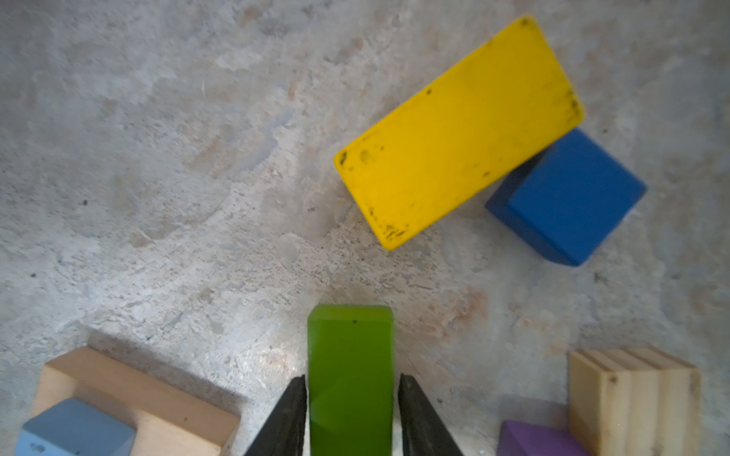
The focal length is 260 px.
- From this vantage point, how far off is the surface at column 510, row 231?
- 9.3 centimetres.
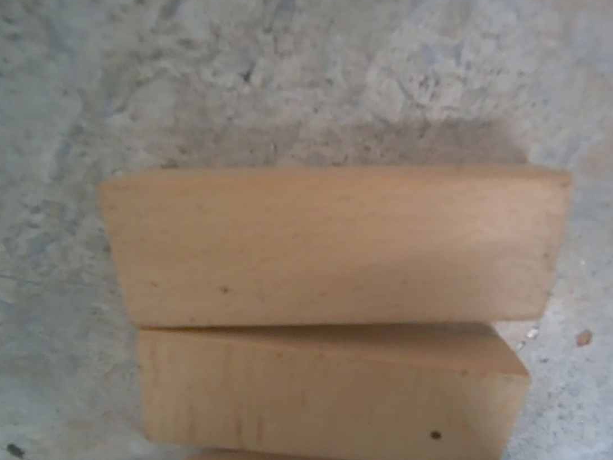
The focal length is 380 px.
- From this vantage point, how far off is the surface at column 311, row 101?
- 7.1 centimetres.
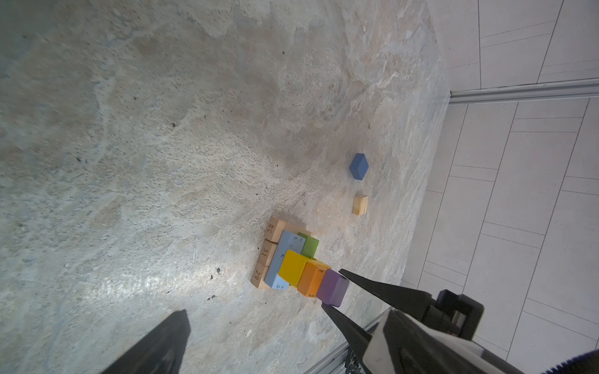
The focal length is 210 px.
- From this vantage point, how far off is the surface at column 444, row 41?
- 58.0 centimetres.
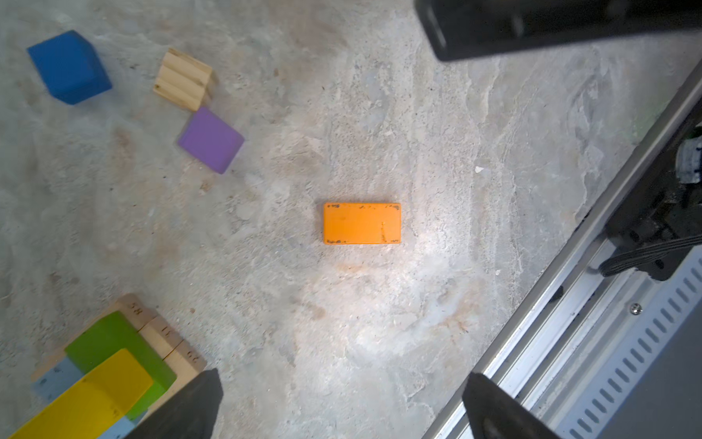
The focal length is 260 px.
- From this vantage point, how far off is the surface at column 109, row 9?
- 18.0 centimetres.
